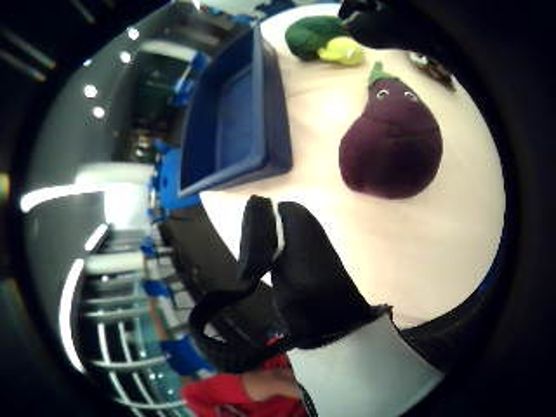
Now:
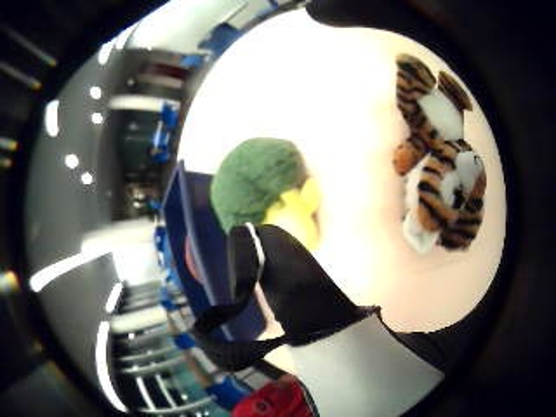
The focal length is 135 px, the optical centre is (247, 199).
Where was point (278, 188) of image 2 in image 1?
[334, 36]
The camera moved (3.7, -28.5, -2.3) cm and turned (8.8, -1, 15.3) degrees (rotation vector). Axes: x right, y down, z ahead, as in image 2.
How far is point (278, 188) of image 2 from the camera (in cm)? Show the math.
Match in image 1: (334, 36)
Lens distortion: too large to triangulate
Depth by eye ≈ 16.2 cm
